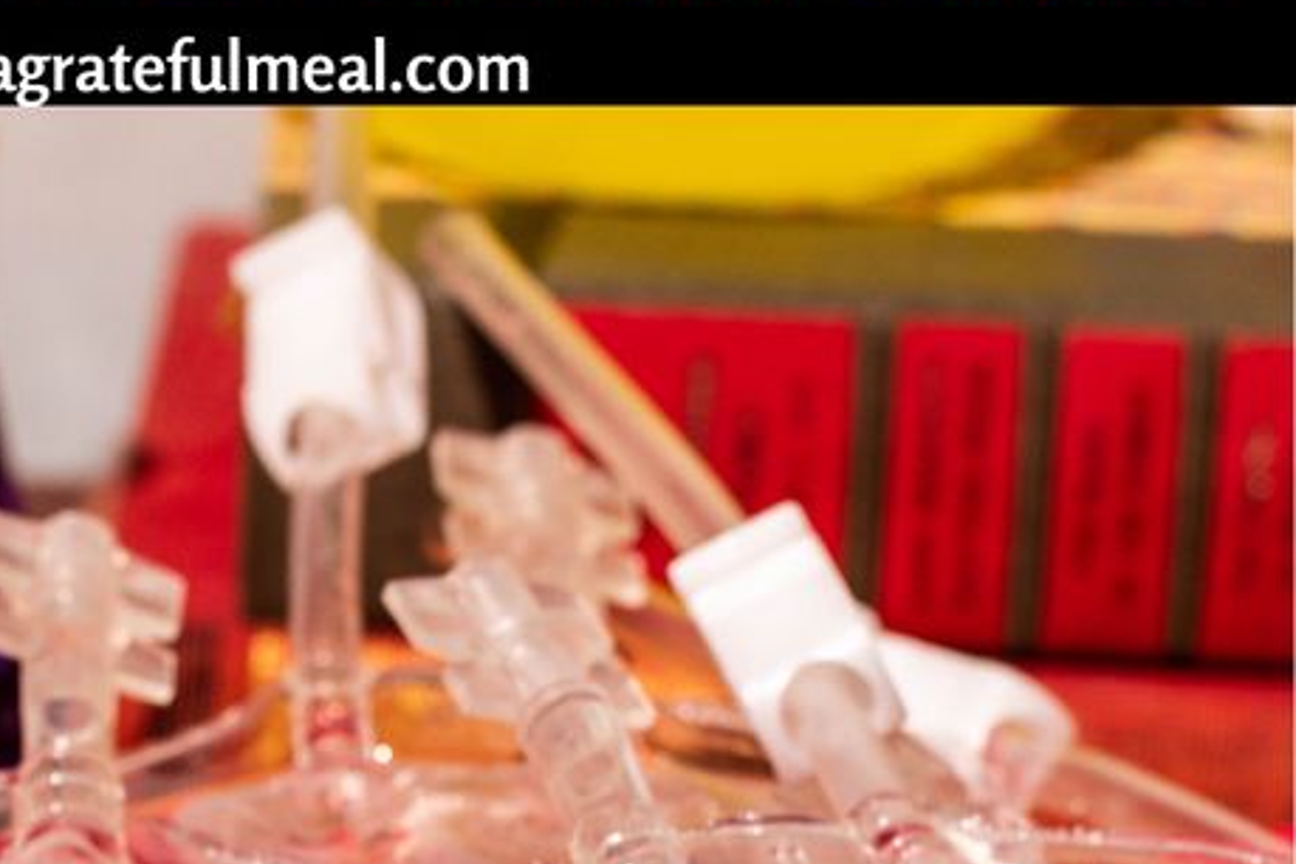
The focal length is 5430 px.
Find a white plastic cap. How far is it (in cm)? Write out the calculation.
Location: (331, 351)
Endpoints: (312, 213), (348, 470)
Apparent span = √((348 - 312)² + (470 - 213)²) = 260 px
True span ≈ 3.0 cm
Depth = focal length × true span / apparent span = 5430 × 3.0 / 260 = 62.7 cm
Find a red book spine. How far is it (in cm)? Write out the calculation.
Location: (952, 481)
Endpoints: (944, 639), (958, 320)
Apparent span = √((958 - 944)² + (639 - 320)²) = 319 px
True span ≈ 4.4 cm
Depth = focal length × true span / apparent span = 5430 × 4.4 / 319 = 74.9 cm
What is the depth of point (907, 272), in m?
0.730
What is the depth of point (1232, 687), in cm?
74.3
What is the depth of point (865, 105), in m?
0.726
